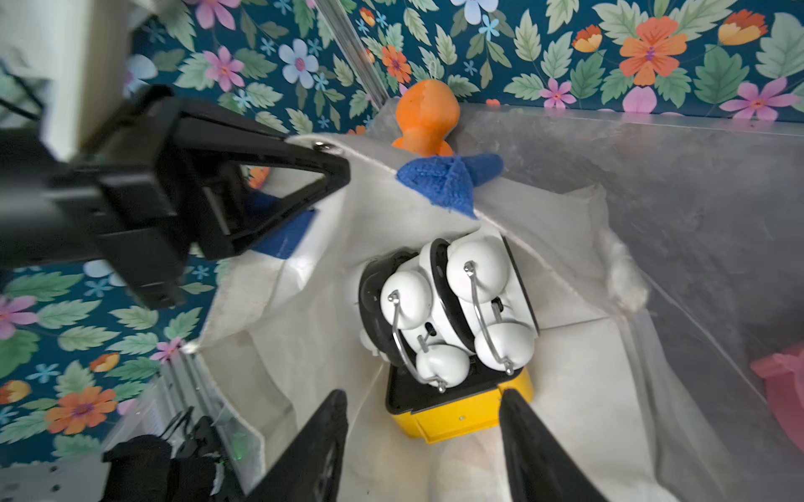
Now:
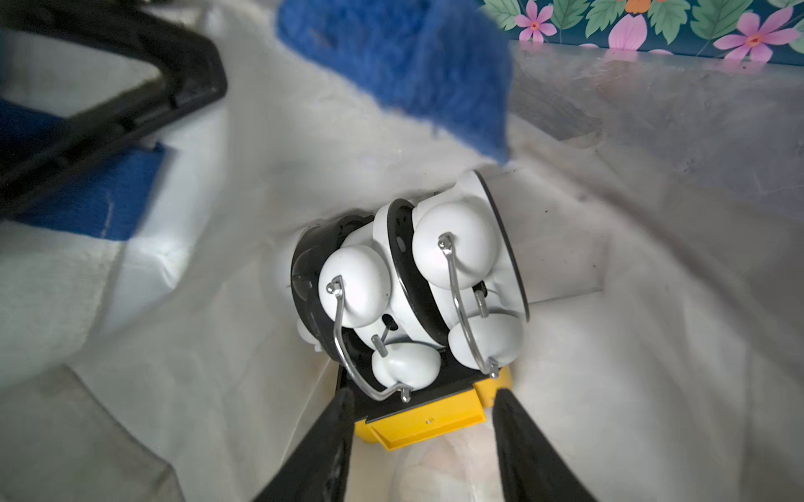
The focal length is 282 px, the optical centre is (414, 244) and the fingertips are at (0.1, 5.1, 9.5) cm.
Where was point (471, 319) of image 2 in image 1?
[489, 327]
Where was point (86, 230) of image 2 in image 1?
[271, 253]
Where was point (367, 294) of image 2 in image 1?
[415, 303]
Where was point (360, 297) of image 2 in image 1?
[411, 306]
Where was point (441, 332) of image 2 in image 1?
[469, 339]
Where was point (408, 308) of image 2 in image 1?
[445, 317]
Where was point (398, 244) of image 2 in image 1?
[437, 271]
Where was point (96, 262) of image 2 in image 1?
[271, 271]
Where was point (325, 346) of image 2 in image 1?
[383, 346]
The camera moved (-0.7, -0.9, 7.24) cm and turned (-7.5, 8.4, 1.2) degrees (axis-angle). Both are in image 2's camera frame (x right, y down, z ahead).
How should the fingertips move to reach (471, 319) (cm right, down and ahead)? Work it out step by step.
In image 1: (489, 327)
Lens distortion: small
Corrected for the turn = (489, 327) rotated by (7.5, -8.4, -1.2) degrees = (446, 285)
Parallax in y = 285 − 319 = -34 px
Pixels from centre = 285 − 244 = 41 px
Depth = (focal length × move down − pixels from centre × move ahead) ÷ parallax = (282 × (-0.9) − 41 × 7.24) ÷ (-34) = (-253.8 − 296.84) ÷ (-34) = -550.64 ÷ (-34) = 16.2 cm
Right of the camera ≈ 3.3 cm
Down from the camera ≈ 4.0 cm
From the fingertips = (right, down, depth) − fingertips = (3.3, 4.0, 16.2) − (0.1, 5.1, 9.5) = (3.2, -1.1, 6.7) cm
Would closing now pinch that exact spot? no
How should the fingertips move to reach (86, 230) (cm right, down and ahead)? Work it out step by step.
In image 1: (271, 253)
Lens distortion: small
Corrected for the turn = (271, 253) rotated by (7.5, -8.4, -1.2) degrees = (214, 219)
Parallax in x = 214 − 86 = 128 px
Pixels from centre = 214 − 414 = -200 px
Depth = (focal length × move right − pixels from centre × move ahead) ÷ parallax = (282 × (-0.7) − (-200) × 7.24) ÷ 128 = (-197.4 − (-1448)) ÷ 128 = 1250.6 ÷ 128 = 9.8 cm
Right of the camera = (x − centre x) × depth ÷ focal length = (86 − 414) × 9.8 ÷ 282 = -11.4 cm
Down from the camera = (y − centre y) × depth ÷ focal length = (230 − 244) × 9.8 ÷ 282 = -0.5 cm
From the fingertips = (right, down, depth) − fingertips = (-11.4, -0.5, 9.8) − (0.1, 5.1, 9.5) = (-11.5, -5.6, 0.3) cm
Would closing now pinch that exact spot? no
